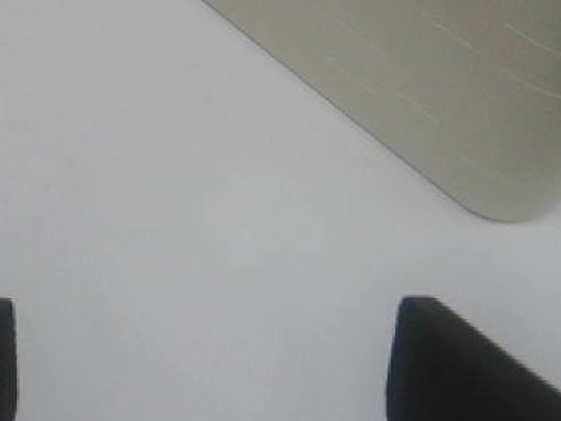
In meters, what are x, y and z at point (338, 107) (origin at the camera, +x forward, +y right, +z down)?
(0.475, 0.036, -0.064)

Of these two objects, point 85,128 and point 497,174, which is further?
point 85,128

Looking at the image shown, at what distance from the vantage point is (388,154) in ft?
1.51

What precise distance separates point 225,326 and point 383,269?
0.294 ft

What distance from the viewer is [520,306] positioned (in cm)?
40.5

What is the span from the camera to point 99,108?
46.7 centimetres

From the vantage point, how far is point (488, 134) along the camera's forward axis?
382mm

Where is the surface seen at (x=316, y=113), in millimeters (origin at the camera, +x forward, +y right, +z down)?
(476, 23, -61)

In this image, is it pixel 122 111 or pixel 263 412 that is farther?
pixel 122 111

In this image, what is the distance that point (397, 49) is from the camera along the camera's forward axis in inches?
15.49

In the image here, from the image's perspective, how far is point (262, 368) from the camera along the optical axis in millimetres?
375

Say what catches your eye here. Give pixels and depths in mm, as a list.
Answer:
- beige bin (429, 12): 359 mm

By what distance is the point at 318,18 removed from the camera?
0.43 meters

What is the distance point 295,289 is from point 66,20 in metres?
0.26

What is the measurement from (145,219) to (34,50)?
0.16 m

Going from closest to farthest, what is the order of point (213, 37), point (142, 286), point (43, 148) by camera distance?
point (142, 286) < point (43, 148) < point (213, 37)

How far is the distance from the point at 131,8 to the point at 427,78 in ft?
0.78

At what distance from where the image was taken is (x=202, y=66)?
0.49 m
